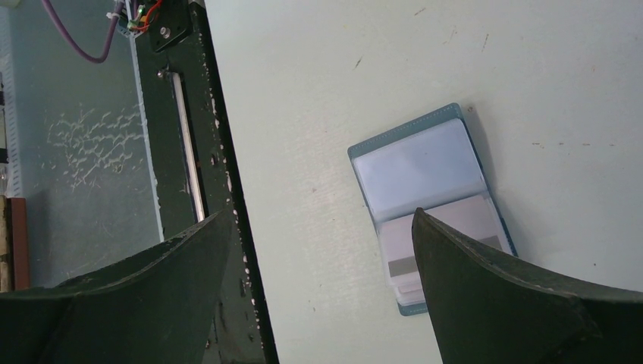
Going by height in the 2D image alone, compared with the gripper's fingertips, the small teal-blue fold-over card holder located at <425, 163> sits higher.
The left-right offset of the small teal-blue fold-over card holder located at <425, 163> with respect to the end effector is 8cm to the right.
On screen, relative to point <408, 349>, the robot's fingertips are higher.
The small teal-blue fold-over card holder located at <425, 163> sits 27cm from the camera.
